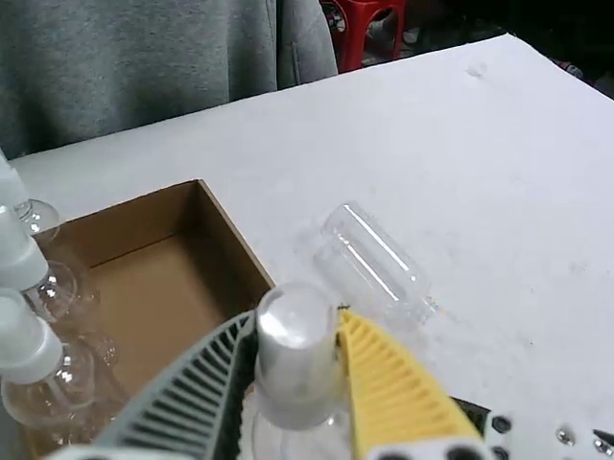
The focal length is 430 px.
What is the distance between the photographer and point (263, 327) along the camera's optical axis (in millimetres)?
112

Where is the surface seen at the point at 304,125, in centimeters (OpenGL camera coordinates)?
(-0.4, 11.0, -44.8)

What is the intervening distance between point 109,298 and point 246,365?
25.7 centimetres

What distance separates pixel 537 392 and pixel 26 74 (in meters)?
0.50

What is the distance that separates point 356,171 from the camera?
0.41 meters

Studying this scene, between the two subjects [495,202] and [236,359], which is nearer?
[236,359]

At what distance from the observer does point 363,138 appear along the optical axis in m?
0.44

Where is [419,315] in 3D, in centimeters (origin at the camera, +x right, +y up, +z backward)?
(8.1, -6.1, -31.6)

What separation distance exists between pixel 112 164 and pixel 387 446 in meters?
0.40

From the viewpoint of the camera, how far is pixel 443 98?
1.572ft

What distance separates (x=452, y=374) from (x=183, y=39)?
411 mm

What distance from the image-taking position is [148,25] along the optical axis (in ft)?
1.43

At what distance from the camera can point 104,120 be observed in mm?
463

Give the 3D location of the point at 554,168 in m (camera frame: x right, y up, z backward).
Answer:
(0.234, 0.060, -0.414)

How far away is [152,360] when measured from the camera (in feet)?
0.97

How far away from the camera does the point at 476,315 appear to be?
1.039 feet

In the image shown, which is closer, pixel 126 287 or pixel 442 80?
pixel 126 287

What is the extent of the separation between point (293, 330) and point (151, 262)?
0.877 feet

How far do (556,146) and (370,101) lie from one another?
0.19m

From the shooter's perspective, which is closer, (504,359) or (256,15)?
(504,359)

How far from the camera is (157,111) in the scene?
1.620 feet

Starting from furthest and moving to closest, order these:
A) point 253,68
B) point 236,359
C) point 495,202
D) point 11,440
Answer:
point 253,68, point 495,202, point 11,440, point 236,359

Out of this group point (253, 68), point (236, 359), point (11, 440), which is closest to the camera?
point (236, 359)
